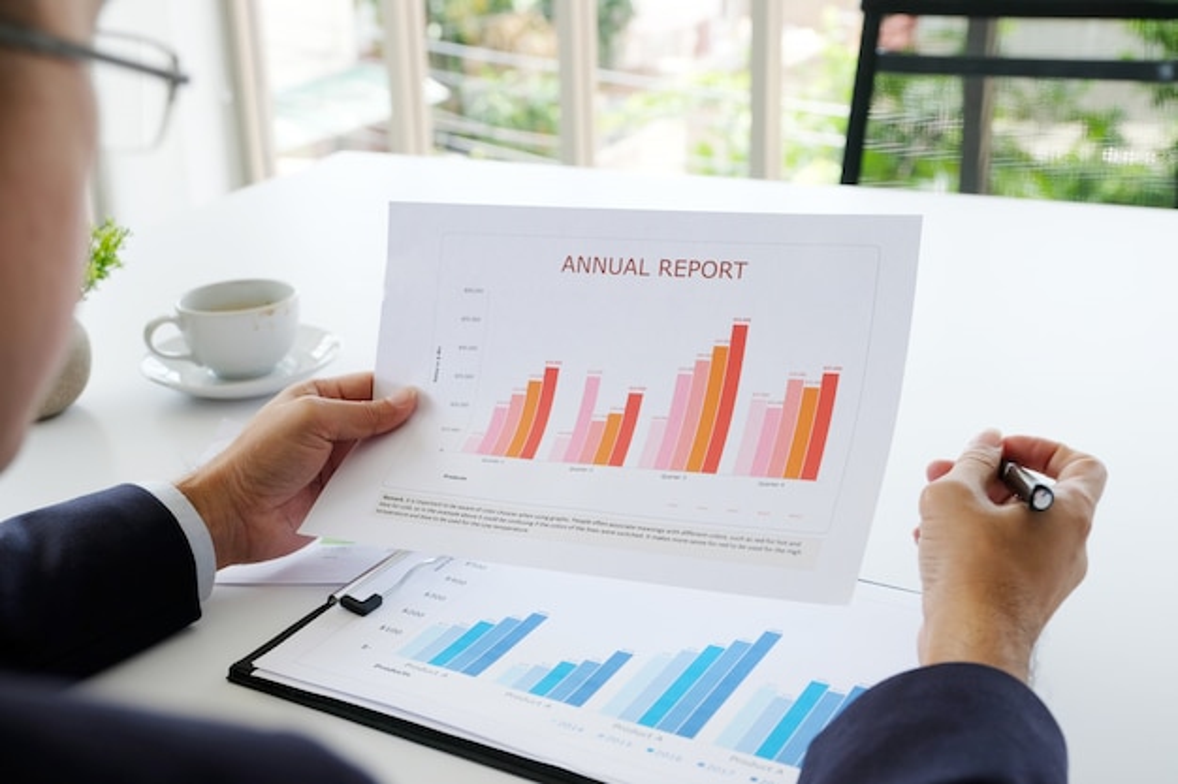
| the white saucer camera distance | 1.5 metres. |
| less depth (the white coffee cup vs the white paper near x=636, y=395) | The white paper. |
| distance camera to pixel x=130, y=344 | 1.6 metres. |
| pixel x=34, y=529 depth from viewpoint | 1.2 metres. |
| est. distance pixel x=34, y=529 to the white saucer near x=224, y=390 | 0.3 metres. |
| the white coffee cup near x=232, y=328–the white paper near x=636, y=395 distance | 0.4 metres. |
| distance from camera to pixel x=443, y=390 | 1.3 metres. |
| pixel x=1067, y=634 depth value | 1.2 metres. |
